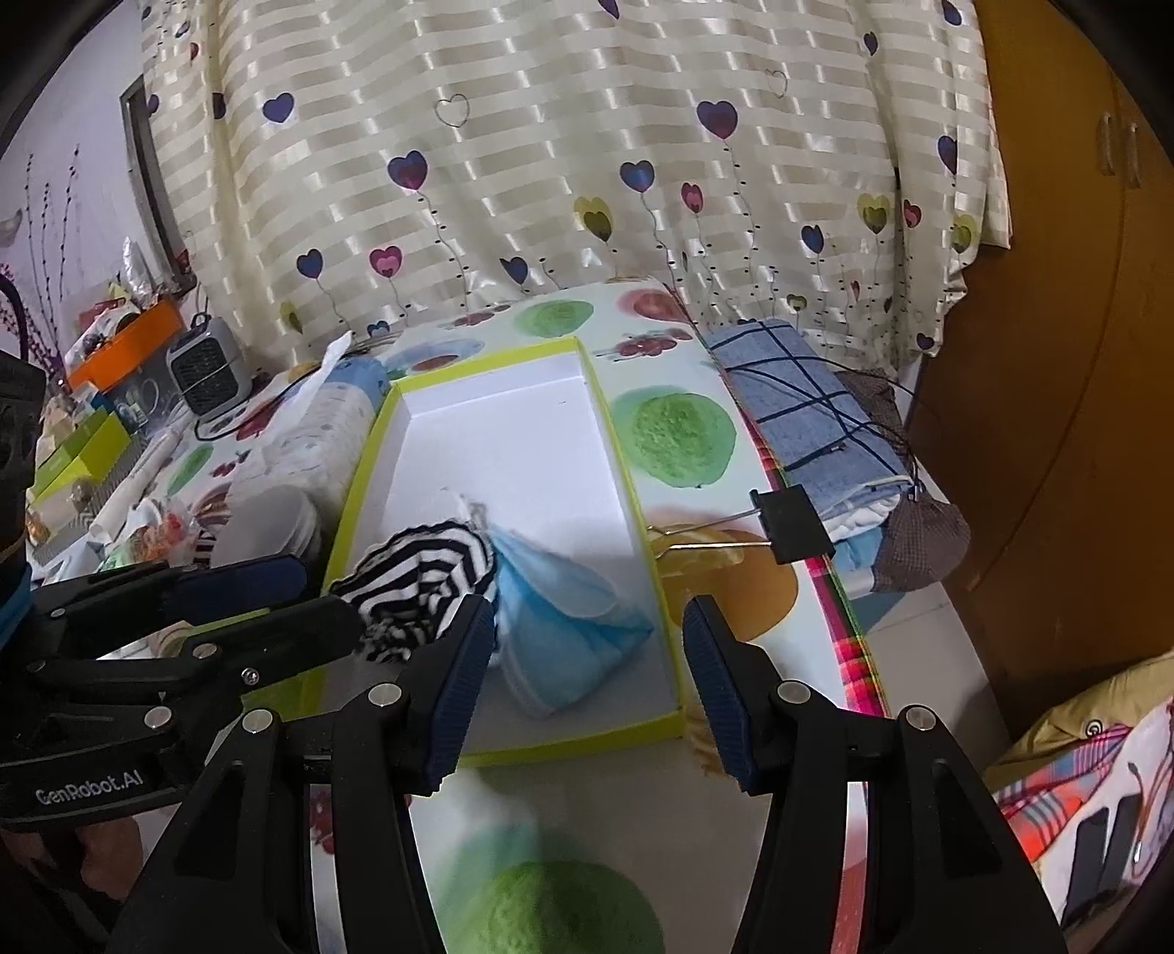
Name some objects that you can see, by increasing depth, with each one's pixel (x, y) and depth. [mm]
- blue face mask: [563, 627]; 162 mm
- black white striped cloth: [408, 588]; 177 mm
- black binder clip: [794, 532]; 209 mm
- yellow-rimmed white box: [526, 435]; 301 mm
- folded blue cloth: [861, 551]; 531 mm
- folded blue cloth: [797, 401]; 559 mm

